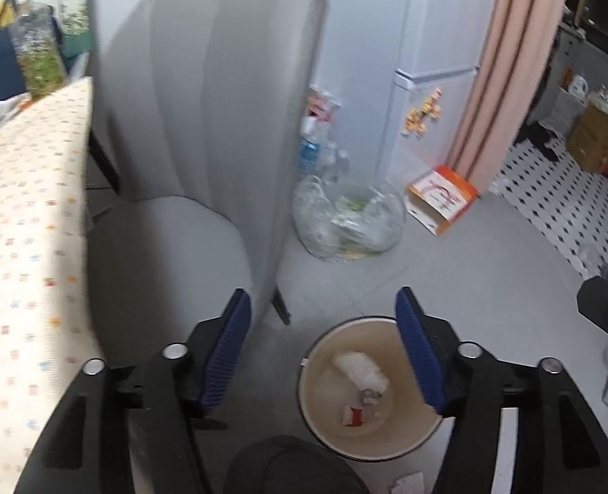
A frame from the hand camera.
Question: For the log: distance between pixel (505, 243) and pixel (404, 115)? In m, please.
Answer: approximately 0.750 m

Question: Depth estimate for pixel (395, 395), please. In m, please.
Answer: approximately 0.585 m

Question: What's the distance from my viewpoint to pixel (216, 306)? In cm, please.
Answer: approximately 46.3 cm

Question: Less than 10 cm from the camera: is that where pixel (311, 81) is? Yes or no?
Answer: no

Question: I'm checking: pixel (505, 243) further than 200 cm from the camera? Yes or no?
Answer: no

